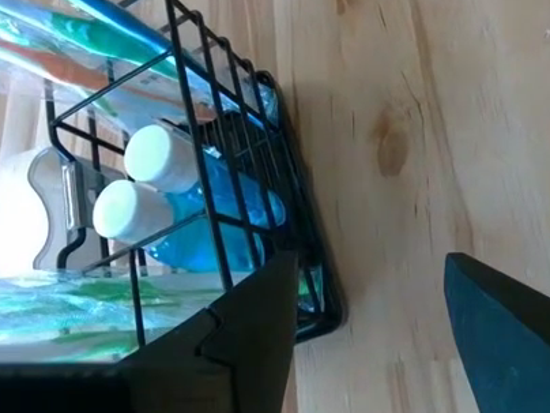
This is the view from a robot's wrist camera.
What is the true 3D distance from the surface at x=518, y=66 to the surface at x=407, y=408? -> Approx. 176mm.
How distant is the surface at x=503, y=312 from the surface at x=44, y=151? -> Approx. 209mm.
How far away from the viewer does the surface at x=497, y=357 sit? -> Approx. 75mm.
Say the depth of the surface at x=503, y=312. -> Approx. 72mm.
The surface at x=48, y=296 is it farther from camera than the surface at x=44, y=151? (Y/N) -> N.
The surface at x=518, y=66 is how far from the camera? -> Approx. 209mm.
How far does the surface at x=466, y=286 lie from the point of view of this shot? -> Approx. 86mm.
